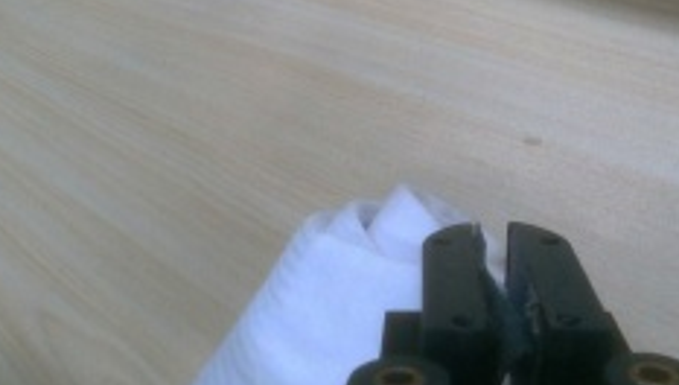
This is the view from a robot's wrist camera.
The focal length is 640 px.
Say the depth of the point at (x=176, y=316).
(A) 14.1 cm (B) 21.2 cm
(B)

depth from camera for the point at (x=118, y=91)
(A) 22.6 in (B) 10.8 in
(B)

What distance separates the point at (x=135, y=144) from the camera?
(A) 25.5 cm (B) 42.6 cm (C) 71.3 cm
(A)

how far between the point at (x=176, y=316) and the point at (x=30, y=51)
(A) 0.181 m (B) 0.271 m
(A)

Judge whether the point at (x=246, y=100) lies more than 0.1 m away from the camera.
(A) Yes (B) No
(A)

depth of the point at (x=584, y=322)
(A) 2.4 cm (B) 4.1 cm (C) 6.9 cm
(C)

